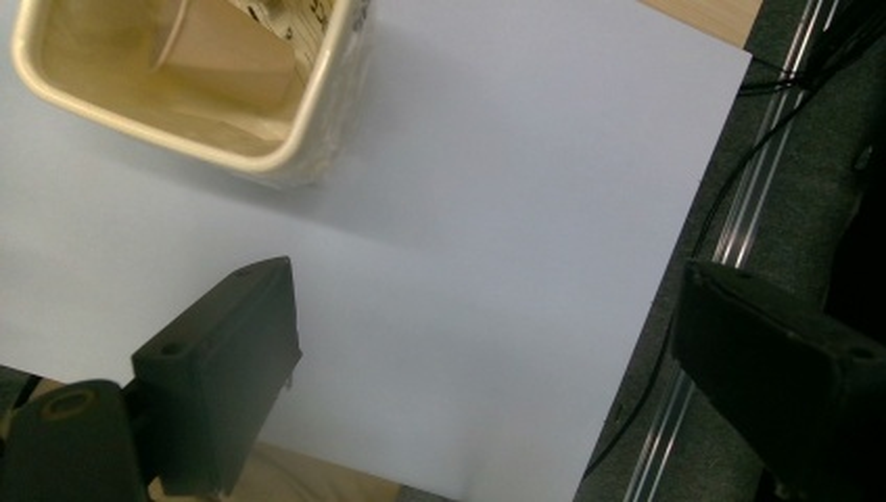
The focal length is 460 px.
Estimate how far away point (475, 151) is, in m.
0.408
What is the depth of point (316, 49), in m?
0.360
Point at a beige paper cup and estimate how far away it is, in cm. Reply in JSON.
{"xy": [220, 49], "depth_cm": 30.5}
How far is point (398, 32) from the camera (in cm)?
39.1
